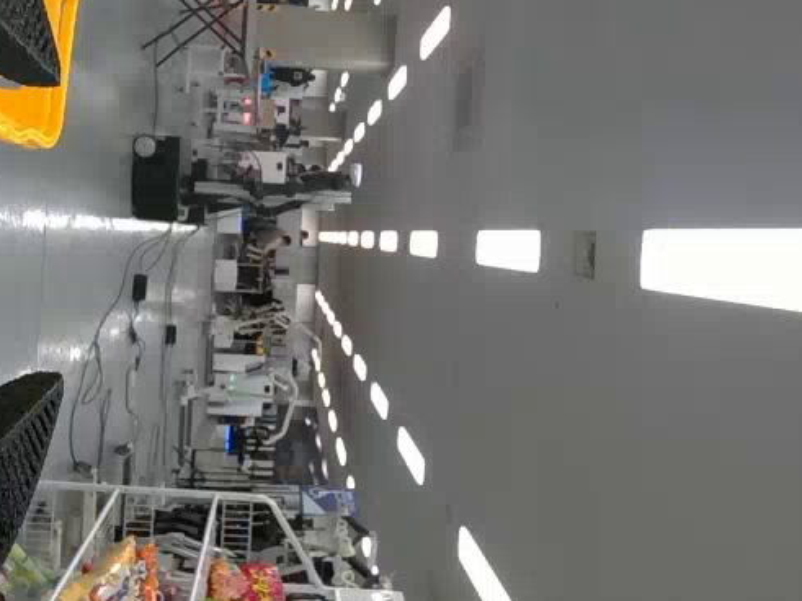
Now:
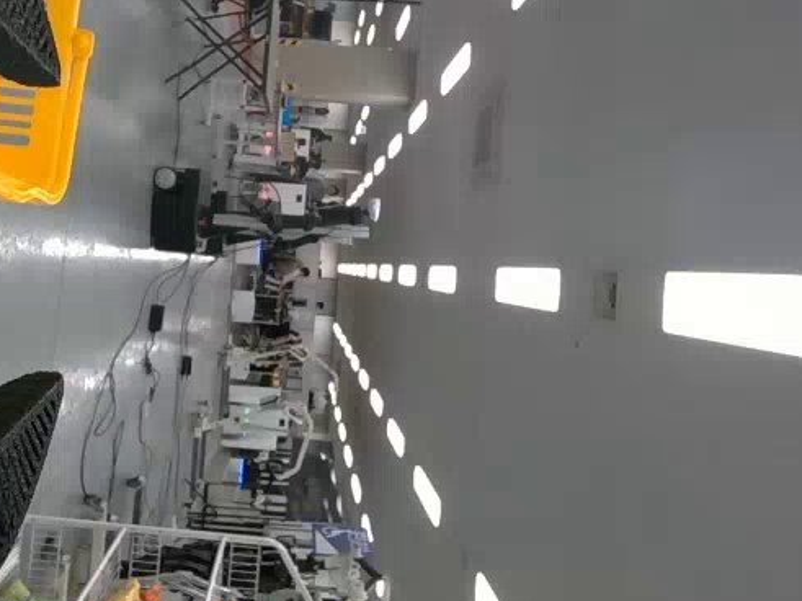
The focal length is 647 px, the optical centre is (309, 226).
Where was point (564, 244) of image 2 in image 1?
[543, 206]
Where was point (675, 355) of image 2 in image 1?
[652, 311]
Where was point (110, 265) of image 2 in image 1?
[91, 235]
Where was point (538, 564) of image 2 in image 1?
[519, 516]
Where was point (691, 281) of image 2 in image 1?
[670, 238]
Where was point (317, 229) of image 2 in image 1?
[299, 195]
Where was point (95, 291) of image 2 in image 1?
[78, 261]
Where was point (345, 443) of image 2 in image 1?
[329, 408]
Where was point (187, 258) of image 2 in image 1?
[168, 228]
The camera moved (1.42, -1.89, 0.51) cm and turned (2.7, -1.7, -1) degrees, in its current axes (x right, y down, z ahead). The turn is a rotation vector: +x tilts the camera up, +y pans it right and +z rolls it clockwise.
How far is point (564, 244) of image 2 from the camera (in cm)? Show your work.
Match in image 1: (543, 206)
Lens distortion: small
Corrected for the turn = (543, 206) rotated by (-2.7, 1.7, 1) degrees = (565, 241)
Shift in y = 241 − 244 = -3 px, too small to triangulate
Depth ≈ 403.4 cm
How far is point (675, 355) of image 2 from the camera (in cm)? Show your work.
Match in image 1: (652, 311)
Lens distortion: small
Corrected for the turn = (652, 311) rotated by (-2.7, 1.7, 1) degrees = (678, 350)
Shift in y = 350 − 355 = -5 px, too small to triangulate
Depth ≈ 279.0 cm
